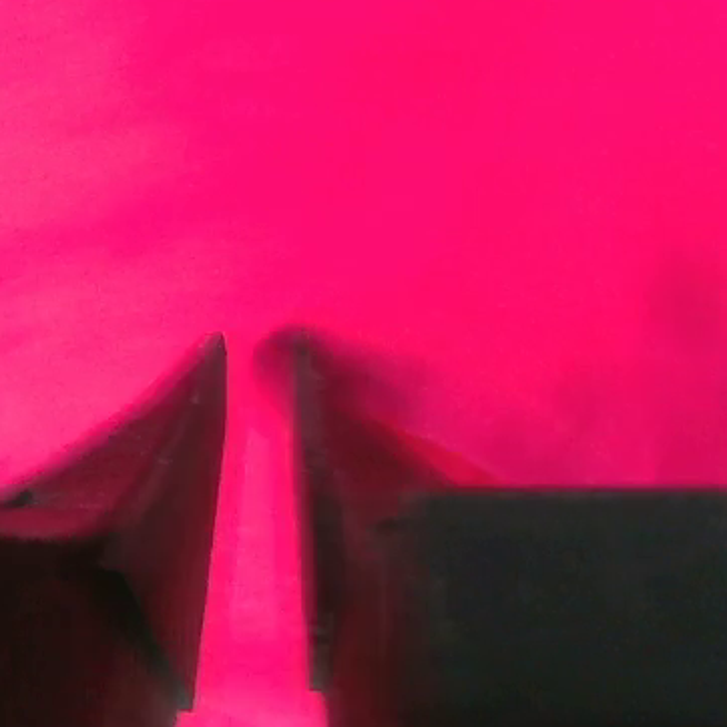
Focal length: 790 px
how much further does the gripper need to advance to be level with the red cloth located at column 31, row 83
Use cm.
Estimated 7.9 centimeters.
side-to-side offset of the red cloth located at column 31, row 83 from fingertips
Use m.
Roughly 0.059 meters left for the red cloth located at column 31, row 83.
